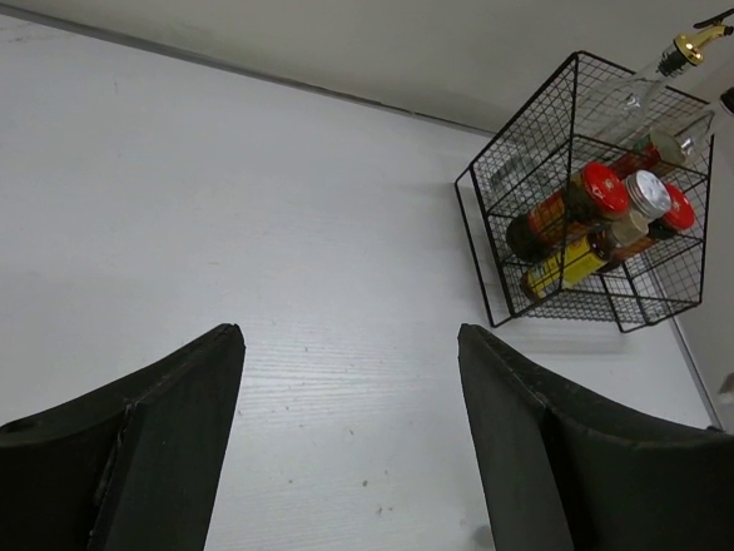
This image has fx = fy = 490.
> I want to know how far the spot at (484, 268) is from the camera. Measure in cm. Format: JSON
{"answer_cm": 63.1}
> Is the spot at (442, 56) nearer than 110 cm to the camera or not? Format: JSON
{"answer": true}
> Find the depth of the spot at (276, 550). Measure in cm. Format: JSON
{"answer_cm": 38.2}
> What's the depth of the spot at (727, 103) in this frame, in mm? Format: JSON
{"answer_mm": 539}
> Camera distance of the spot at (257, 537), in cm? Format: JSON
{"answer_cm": 38.0}
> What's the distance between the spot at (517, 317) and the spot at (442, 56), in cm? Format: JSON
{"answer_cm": 36.2}
